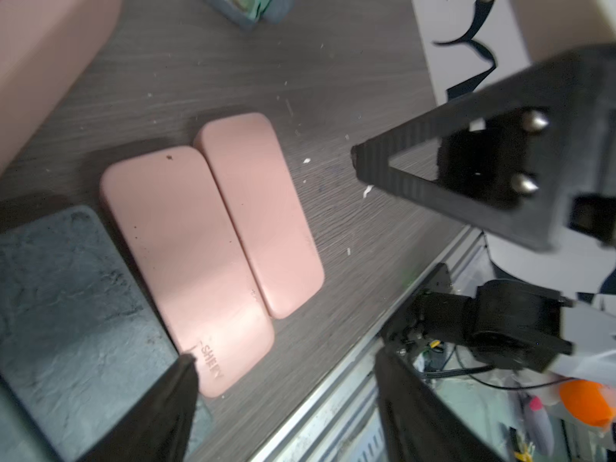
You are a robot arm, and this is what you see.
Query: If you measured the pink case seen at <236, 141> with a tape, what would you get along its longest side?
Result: Roughly 15.8 cm.
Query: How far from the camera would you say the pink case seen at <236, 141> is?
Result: Roughly 20.2 cm.
